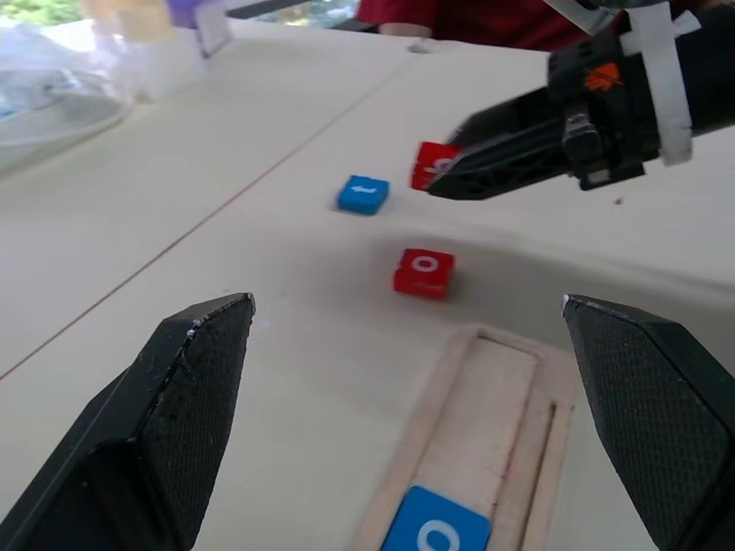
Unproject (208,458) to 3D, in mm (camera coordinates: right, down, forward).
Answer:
(-27, 30, 75)

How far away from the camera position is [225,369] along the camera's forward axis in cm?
8.4

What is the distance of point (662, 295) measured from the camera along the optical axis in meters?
0.24

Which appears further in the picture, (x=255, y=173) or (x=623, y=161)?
(x=255, y=173)

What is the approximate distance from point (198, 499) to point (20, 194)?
384 mm

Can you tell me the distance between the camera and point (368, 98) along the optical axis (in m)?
0.46

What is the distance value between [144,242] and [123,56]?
25.9 cm

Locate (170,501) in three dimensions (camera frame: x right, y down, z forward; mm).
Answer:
(-28, 32, 63)

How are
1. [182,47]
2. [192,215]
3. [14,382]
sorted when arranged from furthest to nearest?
[182,47]
[192,215]
[14,382]

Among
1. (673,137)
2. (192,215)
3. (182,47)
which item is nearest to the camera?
(673,137)

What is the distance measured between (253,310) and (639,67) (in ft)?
0.56

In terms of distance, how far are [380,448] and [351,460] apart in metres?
0.01

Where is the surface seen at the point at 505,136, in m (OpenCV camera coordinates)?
(0.065, -0.067, 0.213)

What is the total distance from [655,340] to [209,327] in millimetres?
73

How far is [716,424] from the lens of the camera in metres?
0.06

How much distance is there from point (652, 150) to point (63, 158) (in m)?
0.44

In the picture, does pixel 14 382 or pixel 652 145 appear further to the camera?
pixel 14 382

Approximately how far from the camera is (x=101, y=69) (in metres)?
0.42

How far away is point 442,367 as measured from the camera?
0.708 ft

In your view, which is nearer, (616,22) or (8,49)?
(616,22)

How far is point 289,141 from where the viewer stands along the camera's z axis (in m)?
0.40

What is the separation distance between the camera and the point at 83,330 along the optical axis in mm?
242

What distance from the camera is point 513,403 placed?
0.655 feet
